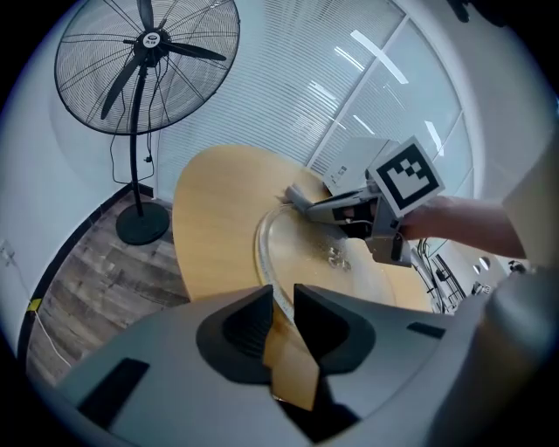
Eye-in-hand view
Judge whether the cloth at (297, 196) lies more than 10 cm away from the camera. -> Yes
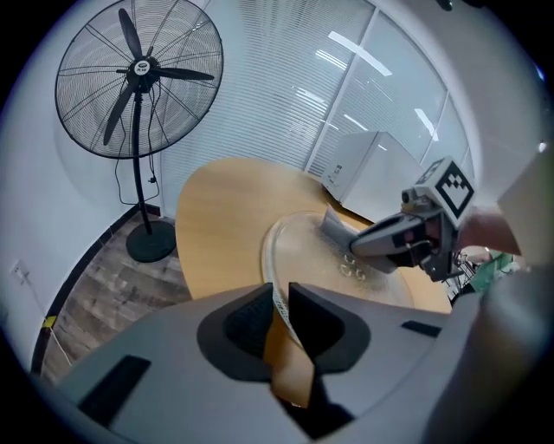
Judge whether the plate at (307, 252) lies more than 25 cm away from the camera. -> No
